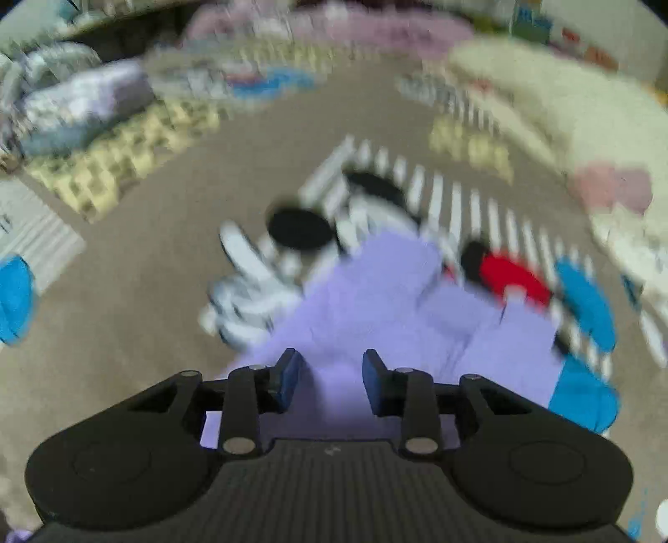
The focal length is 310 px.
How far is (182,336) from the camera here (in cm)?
18.9

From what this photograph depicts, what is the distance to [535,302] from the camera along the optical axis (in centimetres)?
23.7

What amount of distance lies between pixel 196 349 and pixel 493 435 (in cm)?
17.9

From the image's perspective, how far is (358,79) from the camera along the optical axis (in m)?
0.545

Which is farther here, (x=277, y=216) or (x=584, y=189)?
(x=584, y=189)

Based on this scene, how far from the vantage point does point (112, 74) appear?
1.013ft

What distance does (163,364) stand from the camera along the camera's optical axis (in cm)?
17.6

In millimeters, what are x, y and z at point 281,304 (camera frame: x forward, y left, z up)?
(213, 33, -15)

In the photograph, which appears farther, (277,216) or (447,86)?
(447,86)

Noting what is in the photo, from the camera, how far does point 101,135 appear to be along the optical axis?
1.069 ft

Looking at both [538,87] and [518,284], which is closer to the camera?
[518,284]

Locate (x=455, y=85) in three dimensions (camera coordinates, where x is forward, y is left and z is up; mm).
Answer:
(632, -324, 506)

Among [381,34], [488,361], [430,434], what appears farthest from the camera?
[381,34]

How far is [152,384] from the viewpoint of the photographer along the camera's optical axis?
6.57 inches

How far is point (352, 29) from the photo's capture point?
0.780 m

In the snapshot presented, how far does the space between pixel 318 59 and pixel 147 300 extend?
720 mm

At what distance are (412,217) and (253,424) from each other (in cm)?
25.5

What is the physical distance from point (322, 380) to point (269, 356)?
3.1 cm

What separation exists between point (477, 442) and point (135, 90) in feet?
1.788

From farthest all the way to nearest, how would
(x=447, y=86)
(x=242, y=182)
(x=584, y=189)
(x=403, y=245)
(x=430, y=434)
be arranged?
(x=447, y=86) > (x=584, y=189) > (x=242, y=182) > (x=403, y=245) > (x=430, y=434)

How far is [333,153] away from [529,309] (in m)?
0.263

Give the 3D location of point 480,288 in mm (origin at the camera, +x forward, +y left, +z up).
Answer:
(240, -127, -5)

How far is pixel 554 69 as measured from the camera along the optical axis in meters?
0.412
